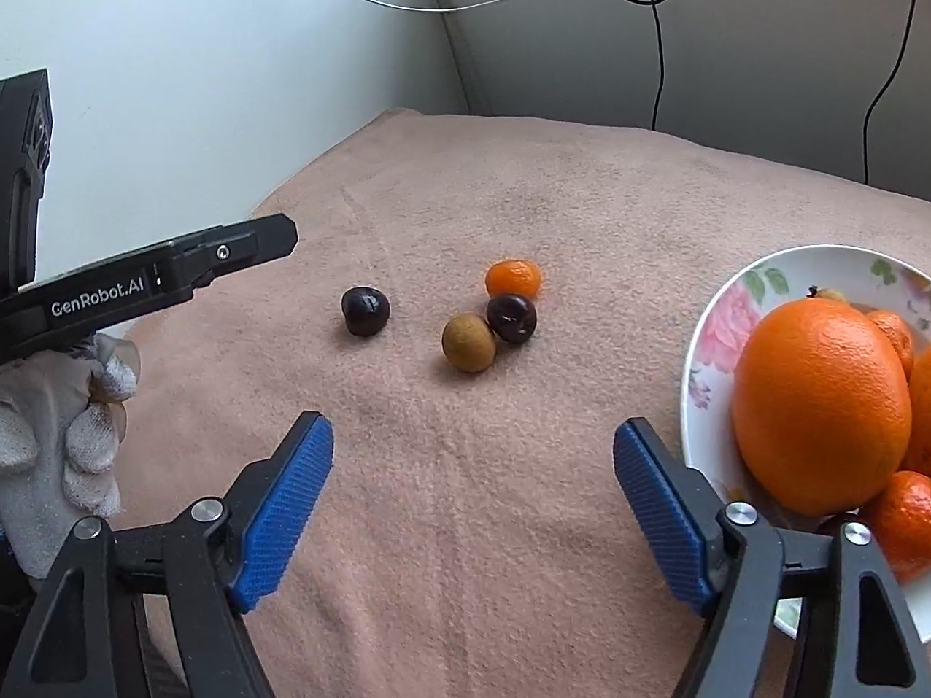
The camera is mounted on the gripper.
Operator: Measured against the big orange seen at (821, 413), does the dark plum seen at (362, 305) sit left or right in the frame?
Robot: left
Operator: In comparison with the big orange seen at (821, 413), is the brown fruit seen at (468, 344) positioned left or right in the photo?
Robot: left
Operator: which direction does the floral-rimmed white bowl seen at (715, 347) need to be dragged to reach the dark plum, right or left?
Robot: left
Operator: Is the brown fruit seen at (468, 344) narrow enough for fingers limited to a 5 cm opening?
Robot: yes
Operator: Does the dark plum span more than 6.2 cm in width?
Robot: no
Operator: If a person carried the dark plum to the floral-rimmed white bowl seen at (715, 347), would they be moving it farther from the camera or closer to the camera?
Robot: closer
